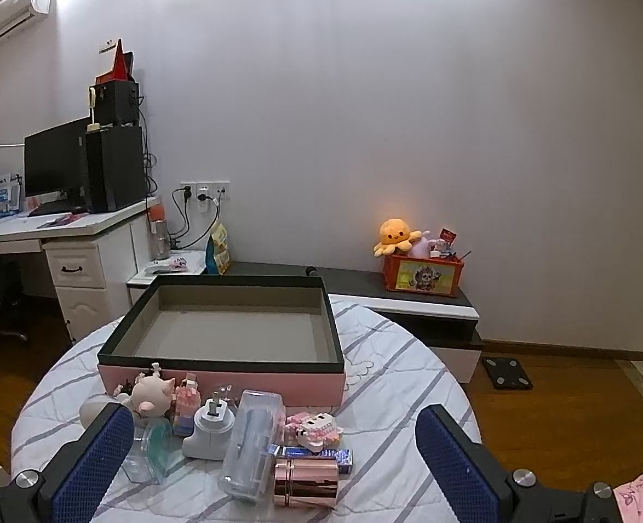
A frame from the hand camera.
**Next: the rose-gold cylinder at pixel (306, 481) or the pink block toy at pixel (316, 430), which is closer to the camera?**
The rose-gold cylinder

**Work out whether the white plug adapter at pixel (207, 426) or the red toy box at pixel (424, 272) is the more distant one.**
The red toy box

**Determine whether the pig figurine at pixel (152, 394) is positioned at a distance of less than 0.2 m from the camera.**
No

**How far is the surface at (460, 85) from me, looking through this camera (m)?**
1.32 m

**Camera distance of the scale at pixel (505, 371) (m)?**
1.53 m

